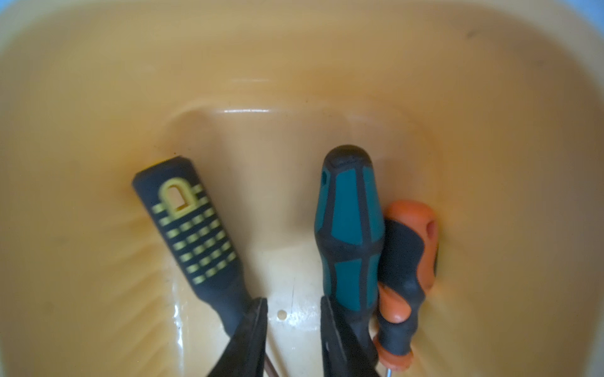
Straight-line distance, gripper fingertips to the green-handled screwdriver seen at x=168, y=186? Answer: 76 mm
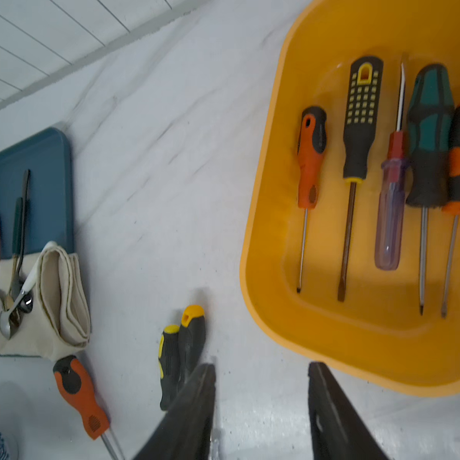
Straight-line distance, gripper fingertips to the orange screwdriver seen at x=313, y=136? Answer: 183 mm
